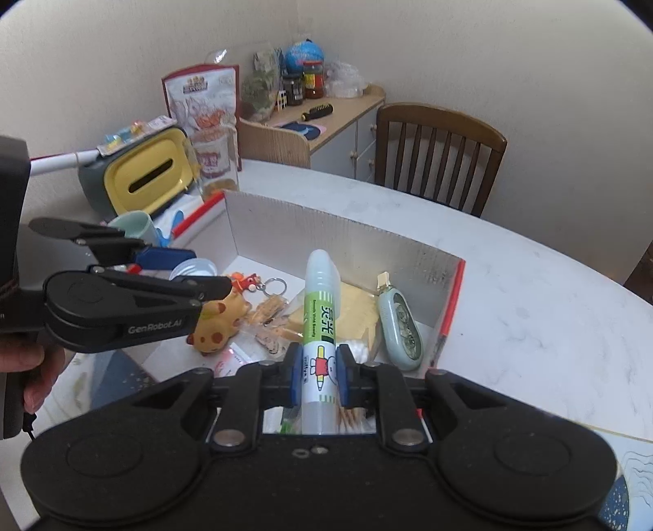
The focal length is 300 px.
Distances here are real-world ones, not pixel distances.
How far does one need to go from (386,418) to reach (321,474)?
0.92 inches

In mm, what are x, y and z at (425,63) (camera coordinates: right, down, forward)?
(356, -729, 791)

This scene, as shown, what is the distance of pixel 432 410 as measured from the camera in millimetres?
80

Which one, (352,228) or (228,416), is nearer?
(228,416)

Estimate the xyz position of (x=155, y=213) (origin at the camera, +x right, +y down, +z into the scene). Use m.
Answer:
(-0.295, -0.118, 0.483)

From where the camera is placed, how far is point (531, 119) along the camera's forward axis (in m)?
0.736

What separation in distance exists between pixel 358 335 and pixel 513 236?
1.185ft

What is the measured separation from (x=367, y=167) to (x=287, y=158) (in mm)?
489

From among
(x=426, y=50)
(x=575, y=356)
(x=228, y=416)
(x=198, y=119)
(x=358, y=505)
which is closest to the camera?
(x=358, y=505)

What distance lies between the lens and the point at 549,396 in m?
0.254

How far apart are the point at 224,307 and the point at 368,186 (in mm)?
360

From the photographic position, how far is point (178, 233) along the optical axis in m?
0.294

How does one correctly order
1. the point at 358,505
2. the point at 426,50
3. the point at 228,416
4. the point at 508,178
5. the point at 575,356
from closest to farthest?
1. the point at 358,505
2. the point at 228,416
3. the point at 575,356
4. the point at 426,50
5. the point at 508,178

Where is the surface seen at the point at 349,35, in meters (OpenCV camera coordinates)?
(0.105, -0.863, 0.818)

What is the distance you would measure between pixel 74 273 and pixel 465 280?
41.1cm

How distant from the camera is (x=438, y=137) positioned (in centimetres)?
93.3

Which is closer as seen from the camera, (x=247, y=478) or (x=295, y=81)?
(x=247, y=478)

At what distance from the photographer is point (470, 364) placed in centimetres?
29.4

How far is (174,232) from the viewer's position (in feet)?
0.948

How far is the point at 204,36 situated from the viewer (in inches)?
21.93

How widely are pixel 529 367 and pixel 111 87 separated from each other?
852 mm

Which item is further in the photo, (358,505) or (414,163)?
(414,163)

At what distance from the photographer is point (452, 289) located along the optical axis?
232mm
